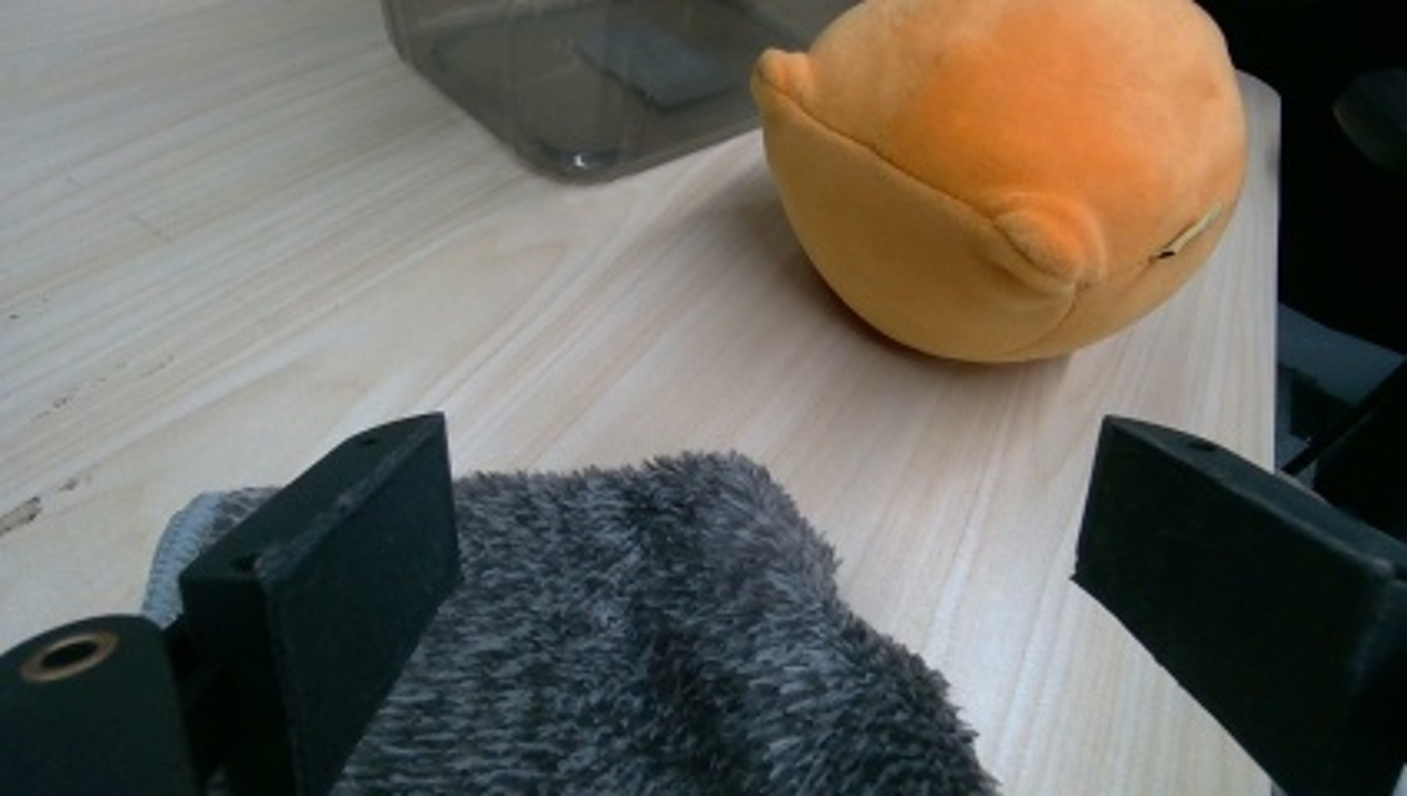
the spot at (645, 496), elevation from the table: 0.018 metres
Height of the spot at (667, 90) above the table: 0.033 metres
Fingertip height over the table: 0.069 metres
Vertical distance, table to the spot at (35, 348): 0.000 metres
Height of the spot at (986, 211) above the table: 0.070 metres
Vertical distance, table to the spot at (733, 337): 0.000 metres
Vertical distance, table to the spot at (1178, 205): 0.075 metres
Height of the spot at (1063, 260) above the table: 0.068 metres
